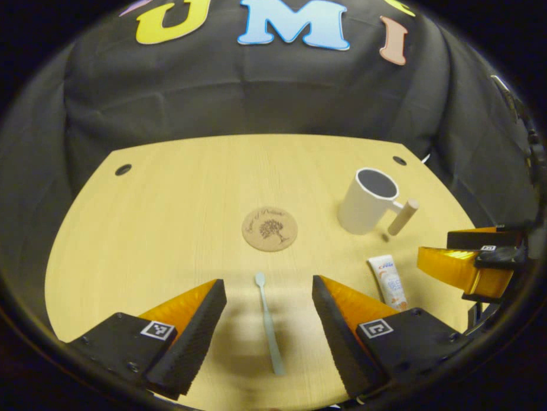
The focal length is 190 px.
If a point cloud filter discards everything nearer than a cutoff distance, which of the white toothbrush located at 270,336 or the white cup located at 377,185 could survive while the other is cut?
The white cup
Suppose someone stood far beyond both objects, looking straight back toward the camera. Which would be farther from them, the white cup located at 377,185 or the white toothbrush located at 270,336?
The white toothbrush
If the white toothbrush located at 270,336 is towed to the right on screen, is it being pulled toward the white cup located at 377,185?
Yes
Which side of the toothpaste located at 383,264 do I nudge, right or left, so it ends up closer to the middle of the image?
Right
